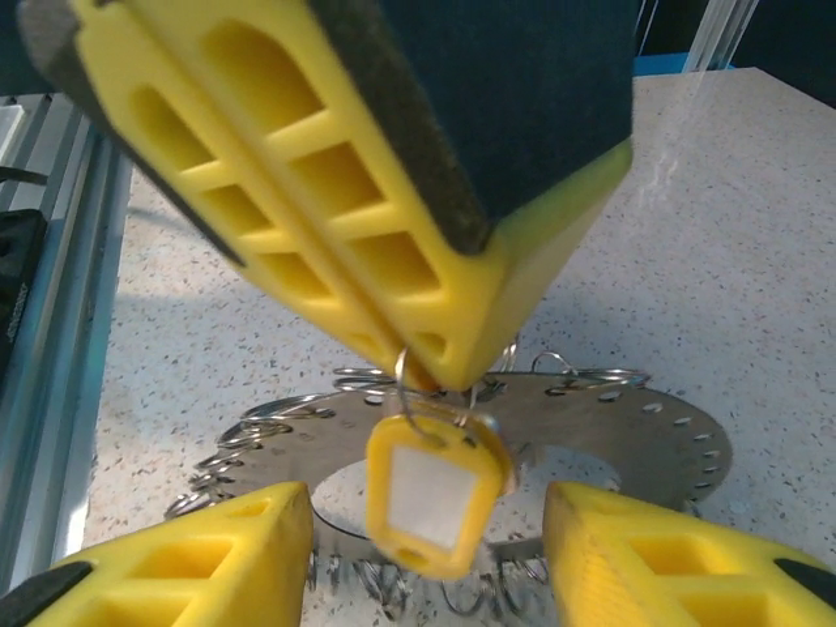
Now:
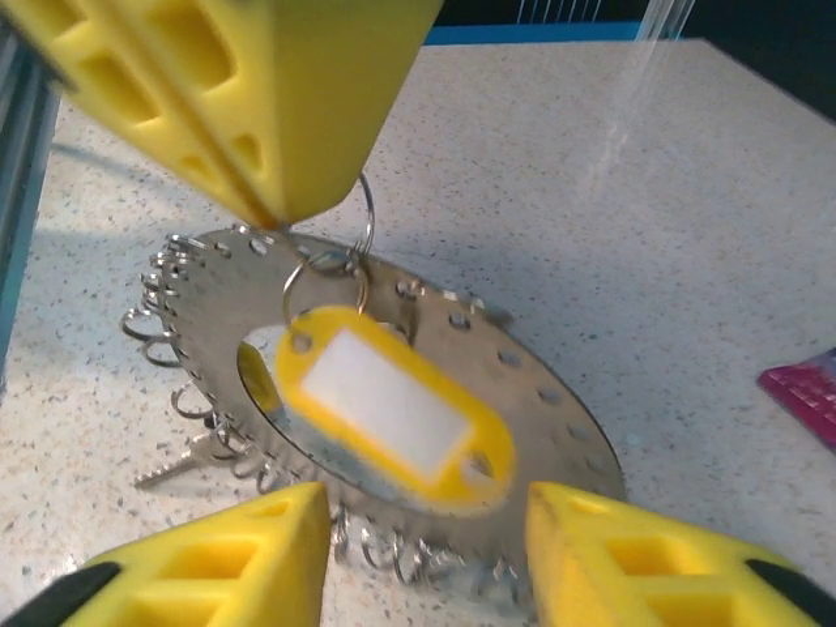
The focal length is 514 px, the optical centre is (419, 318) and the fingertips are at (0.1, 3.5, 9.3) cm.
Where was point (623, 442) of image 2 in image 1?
[728, 510]
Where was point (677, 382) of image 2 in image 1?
[778, 441]
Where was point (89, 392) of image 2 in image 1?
[176, 464]
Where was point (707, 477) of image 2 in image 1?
[828, 551]
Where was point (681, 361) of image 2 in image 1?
[779, 417]
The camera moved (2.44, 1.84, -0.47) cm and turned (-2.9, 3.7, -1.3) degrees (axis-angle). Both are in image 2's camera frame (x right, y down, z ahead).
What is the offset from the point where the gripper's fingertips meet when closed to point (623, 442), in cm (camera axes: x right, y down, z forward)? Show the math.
Same point in image 1: (728, 510)
Lens distortion: small
Without the rotation = (728, 510) rotated by (2.9, -3.7, 1.3) degrees = (676, 481)
Parallax in x = 676 - 623 = 53 px
Pixels from centre = 676 - 419 = 257 px
Depth = (focal length * move right - pixels from centre * move ahead) / parallax = (514 * 2.44 - 257 * (-0.47)) / 53 = (1254.16 - (-120.79)) / 53 = 1374.95 / 53 = 25.9 cm
Right of the camera = (x - centre x) * depth / focal length = (623 - 419) * 25.9 / 514 = 10.3 cm
Down from the camera = (y - centre y) * depth / focal length = (442 - 318) * 25.9 / 514 = 6.2 cm
Offset = (right, down, depth) - fingertips = (10.3, 6.2, 25.9) - (0.1, 3.5, 9.3) = (10.2, 2.7, 16.6) cm
Is that point where the fingertips would close? no
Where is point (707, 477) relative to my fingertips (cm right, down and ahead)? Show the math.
Same point in image 1: (828, 551)
Lens distortion: small
Without the rotation = (828, 551) rotated by (2.9, -3.7, 1.3) degrees = (764, 519)
Parallax in x = 764 - 707 = 57 px
Pixels from centre = 764 - 419 = 345 px
Depth = (focal length * move right - pixels from centre * move ahead) / parallax = (514 * 2.44 - 345 * (-0.47)) / 57 = (1254.16 - (-162.15)) / 57 = 1416.31 / 57 = 24.8 cm
Right of the camera: about 14.1 cm
Down from the camera: about 7.7 cm
Offset = (right, down, depth) - fingertips = (14.1, 7.7, 24.8) - (0.1, 3.5, 9.3) = (14.0, 4.2, 15.5) cm
Is that point where the fingertips would close? no
